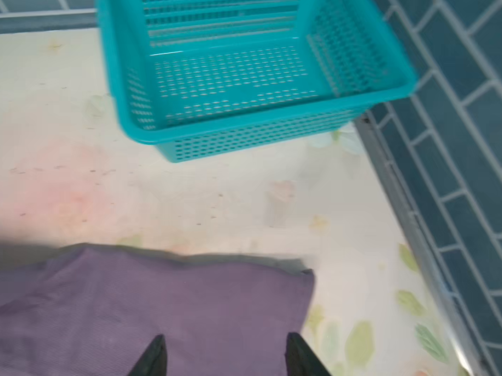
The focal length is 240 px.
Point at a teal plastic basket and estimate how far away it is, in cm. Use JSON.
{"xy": [237, 68], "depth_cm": 40.8}
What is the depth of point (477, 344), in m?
0.338
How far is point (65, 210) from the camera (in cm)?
30.4
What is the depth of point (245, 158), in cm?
35.6
